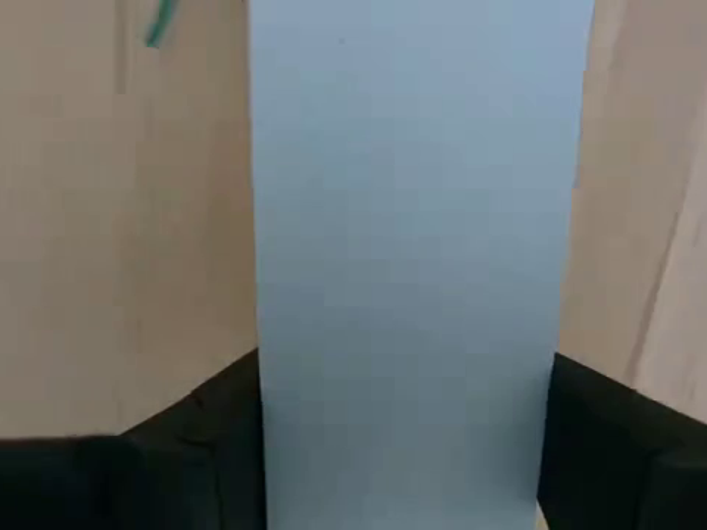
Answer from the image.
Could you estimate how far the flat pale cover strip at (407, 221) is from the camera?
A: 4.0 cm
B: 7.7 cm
B: 7.7 cm
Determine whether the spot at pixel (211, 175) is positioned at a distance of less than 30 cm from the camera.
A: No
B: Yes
B: Yes
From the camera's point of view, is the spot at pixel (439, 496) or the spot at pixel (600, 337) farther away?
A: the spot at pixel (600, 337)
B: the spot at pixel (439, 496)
A: the spot at pixel (600, 337)
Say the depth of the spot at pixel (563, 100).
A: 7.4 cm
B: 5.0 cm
A: 7.4 cm
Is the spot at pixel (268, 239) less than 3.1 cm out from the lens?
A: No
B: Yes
A: No
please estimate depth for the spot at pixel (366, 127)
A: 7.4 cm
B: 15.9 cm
A: 7.4 cm
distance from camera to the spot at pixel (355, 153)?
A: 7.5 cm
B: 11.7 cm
A: 7.5 cm
